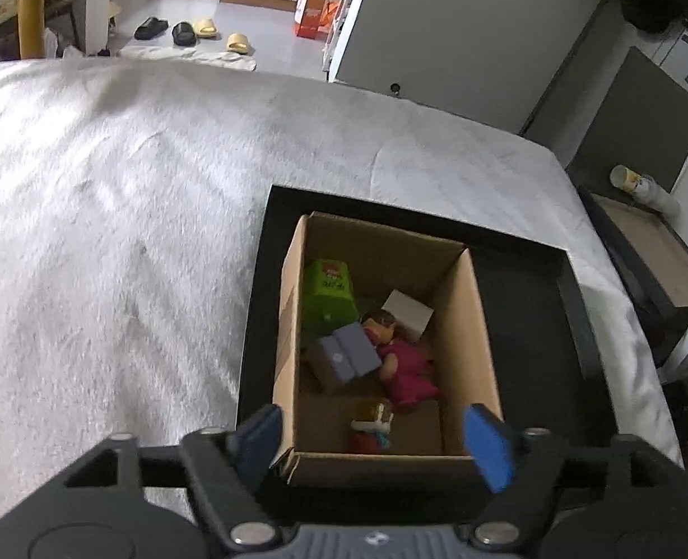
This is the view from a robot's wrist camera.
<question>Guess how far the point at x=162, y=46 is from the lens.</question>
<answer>Approx. 1.643m</answer>
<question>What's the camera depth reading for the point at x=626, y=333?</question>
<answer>Approx. 0.504m</answer>
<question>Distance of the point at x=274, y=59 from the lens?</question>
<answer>Approx. 1.806m</answer>
